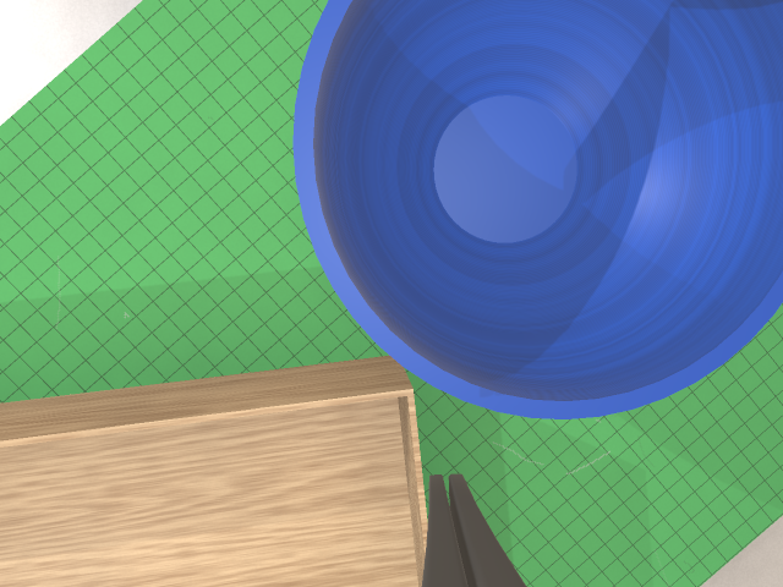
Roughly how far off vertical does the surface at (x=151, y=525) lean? 90 degrees.
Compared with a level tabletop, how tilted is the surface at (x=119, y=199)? 0 degrees.
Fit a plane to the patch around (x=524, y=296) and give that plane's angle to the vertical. 44 degrees.
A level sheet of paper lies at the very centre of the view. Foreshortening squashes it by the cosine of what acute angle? 7 degrees.
